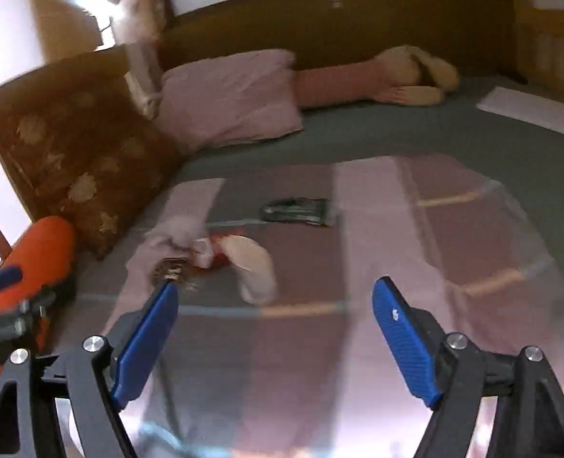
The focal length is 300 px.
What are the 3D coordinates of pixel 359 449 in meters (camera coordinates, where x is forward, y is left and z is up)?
(0.232, -0.078, -0.226)

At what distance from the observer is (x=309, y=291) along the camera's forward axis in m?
0.41

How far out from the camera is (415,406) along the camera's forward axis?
0.25 m

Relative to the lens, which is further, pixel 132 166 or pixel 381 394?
pixel 132 166

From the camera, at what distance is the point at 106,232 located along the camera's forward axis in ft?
1.84

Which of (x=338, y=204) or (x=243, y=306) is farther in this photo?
(x=338, y=204)

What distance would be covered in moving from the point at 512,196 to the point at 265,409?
0.53m

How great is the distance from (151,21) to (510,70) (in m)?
1.92

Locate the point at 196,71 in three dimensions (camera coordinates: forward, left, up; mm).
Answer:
(964, 320, 584)

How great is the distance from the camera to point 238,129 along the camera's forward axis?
2.851ft

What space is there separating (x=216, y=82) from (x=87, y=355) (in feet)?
3.43

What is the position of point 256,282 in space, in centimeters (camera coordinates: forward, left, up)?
(37.7, 3.2, -6.9)

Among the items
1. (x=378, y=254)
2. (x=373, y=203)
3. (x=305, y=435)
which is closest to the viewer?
(x=305, y=435)

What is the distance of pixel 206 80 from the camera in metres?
0.94

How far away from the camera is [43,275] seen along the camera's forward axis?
407mm

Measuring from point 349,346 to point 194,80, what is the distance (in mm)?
992

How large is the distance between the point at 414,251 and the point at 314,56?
1.16 meters

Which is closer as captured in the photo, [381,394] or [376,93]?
[381,394]

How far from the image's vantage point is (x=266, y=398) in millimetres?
297

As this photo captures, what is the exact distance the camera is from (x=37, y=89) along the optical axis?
47.9cm

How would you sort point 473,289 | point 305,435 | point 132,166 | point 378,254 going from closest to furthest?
point 305,435
point 473,289
point 378,254
point 132,166

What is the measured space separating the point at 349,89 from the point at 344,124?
0.746 ft

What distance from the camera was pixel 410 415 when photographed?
0.803ft
